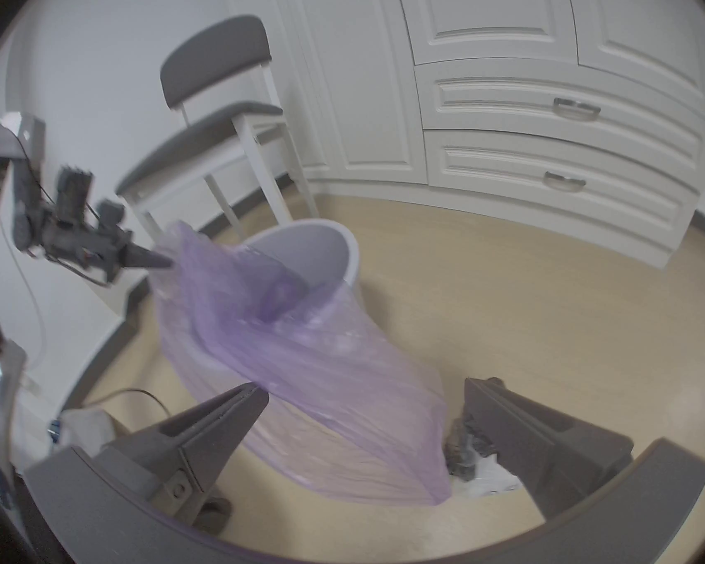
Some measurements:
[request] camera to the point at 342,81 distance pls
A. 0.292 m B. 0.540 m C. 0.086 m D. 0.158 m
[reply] B
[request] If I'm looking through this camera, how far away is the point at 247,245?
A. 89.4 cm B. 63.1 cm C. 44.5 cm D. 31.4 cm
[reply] D
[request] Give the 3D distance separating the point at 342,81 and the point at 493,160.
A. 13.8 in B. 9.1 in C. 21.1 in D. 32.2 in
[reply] C
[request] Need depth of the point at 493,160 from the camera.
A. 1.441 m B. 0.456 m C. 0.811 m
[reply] B
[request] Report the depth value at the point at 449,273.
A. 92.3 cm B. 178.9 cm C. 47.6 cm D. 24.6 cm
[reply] C
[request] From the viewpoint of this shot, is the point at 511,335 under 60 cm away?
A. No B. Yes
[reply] B
